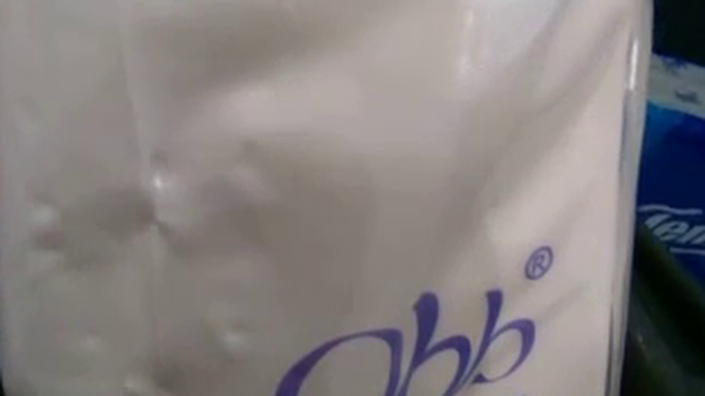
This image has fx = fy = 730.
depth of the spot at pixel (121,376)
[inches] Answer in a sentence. The camera is separated from the spot at pixel (121,376) by 2.8 inches.
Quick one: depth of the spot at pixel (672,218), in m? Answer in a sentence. From the viewpoint of this photo, the spot at pixel (672,218) is 0.429 metres away.
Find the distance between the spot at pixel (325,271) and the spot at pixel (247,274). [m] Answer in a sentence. The spot at pixel (325,271) and the spot at pixel (247,274) are 0.008 metres apart.
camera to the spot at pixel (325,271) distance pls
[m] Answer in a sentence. The spot at pixel (325,271) sits 0.071 metres from the camera.
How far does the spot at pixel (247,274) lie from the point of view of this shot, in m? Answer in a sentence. From the viewpoint of this photo, the spot at pixel (247,274) is 0.070 metres away.
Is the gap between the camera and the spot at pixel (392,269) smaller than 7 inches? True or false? true
